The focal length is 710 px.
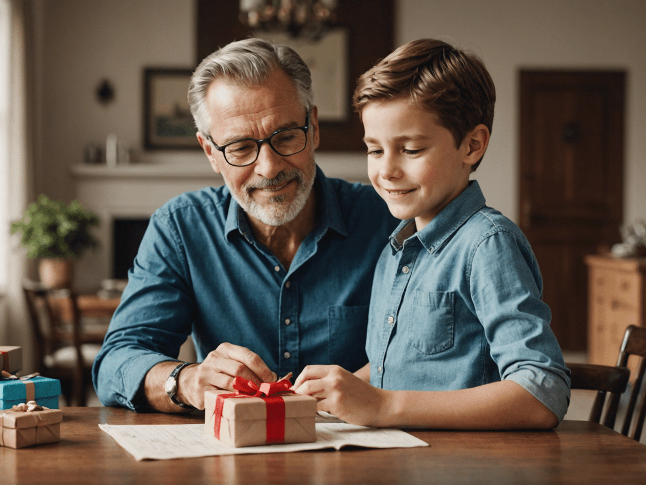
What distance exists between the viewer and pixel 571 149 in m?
6.35

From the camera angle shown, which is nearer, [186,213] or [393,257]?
[393,257]

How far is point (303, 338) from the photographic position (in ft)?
4.86

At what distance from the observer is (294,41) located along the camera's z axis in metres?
6.12

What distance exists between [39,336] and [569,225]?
14.9 feet

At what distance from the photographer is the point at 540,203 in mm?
6306

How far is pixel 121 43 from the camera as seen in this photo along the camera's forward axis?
6.05 m

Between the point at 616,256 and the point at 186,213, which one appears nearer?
the point at 186,213

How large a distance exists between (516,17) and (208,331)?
5609 millimetres

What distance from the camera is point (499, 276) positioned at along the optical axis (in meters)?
1.02

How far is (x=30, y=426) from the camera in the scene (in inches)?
34.5

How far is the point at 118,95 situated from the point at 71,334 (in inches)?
113

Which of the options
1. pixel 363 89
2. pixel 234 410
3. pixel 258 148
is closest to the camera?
pixel 234 410

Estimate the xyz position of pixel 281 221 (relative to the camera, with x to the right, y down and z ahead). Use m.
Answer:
(-0.09, -0.04, 1.48)

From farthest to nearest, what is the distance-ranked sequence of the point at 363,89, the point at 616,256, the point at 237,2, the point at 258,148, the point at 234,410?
the point at 237,2 > the point at 616,256 > the point at 258,148 > the point at 363,89 > the point at 234,410

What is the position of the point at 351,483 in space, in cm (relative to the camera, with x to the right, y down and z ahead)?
(3, 26, 75)

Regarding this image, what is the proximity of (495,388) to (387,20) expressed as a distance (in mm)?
5640

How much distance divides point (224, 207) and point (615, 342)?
13.4ft

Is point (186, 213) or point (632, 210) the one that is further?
point (632, 210)

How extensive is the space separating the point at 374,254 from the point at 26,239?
12.3 feet

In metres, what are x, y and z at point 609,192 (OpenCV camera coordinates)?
(2.55, -0.44, 6.37)

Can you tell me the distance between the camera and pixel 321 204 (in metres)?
1.59

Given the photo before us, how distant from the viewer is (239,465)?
80cm
